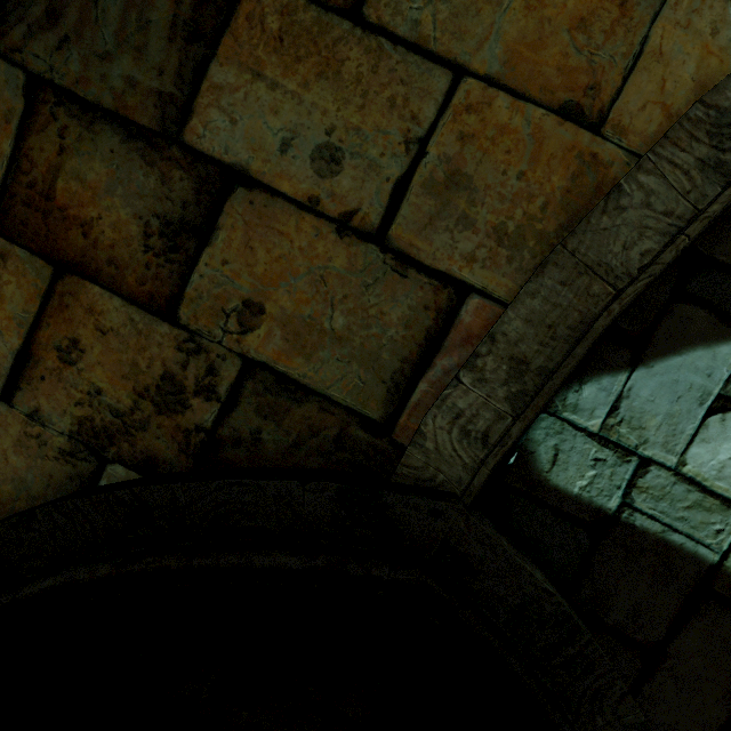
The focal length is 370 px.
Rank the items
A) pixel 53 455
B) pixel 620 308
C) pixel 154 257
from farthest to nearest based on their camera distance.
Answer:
pixel 53 455, pixel 154 257, pixel 620 308

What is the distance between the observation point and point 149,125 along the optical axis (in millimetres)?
1461

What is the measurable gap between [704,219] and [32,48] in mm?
2666

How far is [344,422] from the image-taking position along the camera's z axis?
1.52 m

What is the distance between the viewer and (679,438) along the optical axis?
1.50 metres

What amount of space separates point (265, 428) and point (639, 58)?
1995 mm

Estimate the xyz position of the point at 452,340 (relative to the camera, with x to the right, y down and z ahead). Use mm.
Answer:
(350, -98, 1464)

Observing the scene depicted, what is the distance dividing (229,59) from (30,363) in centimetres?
150

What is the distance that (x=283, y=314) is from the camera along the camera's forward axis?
1495 millimetres

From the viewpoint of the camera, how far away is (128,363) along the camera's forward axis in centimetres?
155

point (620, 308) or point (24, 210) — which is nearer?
point (620, 308)

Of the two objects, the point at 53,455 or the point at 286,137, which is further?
the point at 53,455

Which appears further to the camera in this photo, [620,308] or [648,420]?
[648,420]

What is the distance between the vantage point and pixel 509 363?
1.44 metres

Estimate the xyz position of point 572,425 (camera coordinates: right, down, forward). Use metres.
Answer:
(0.87, 0.25, 1.53)

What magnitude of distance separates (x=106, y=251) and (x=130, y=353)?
43 centimetres

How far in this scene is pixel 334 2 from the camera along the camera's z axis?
54.3 inches

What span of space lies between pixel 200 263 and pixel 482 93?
128cm

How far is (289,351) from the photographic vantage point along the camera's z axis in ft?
4.94

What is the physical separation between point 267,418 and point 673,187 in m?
1.79

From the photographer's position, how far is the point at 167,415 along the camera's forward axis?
1.56m

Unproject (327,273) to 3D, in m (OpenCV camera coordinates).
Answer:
(-0.15, -0.37, 1.47)

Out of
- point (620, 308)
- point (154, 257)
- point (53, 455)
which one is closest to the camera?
point (620, 308)
